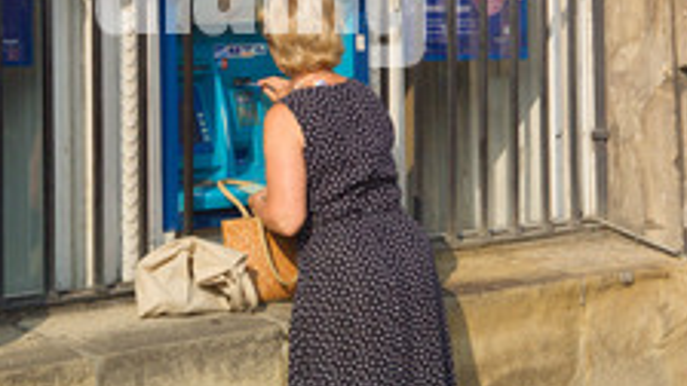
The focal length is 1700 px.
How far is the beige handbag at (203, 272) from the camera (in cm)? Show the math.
Opposite edges: (134, 290), (252, 280)
Physical size: about 32.3 cm
Size in pixels = sqrt((252 - 134)^2 + (290 - 280)^2) = 118 px
Depth = focal length * physical size / size in pixels = 1700 * 32.3 / 118 = 465.3 cm
